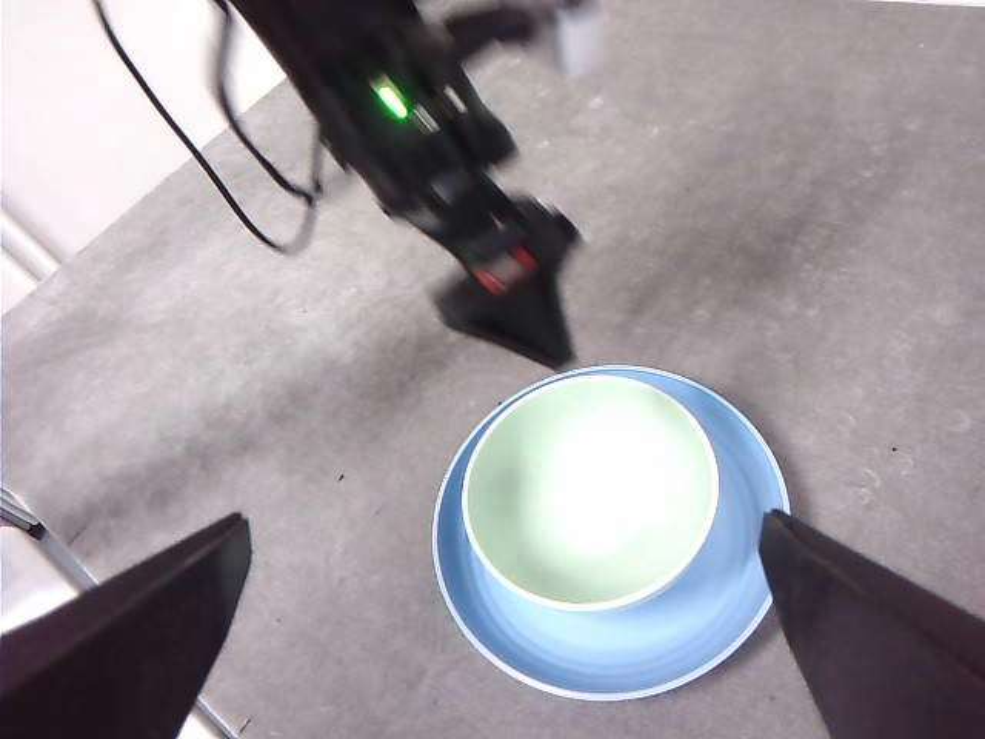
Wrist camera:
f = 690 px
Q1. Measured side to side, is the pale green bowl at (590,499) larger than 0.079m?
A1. yes

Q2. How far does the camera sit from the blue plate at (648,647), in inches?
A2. 14.3in

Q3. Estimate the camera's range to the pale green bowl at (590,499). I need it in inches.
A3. 16.5in

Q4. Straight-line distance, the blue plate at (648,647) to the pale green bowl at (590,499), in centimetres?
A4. 8.9cm

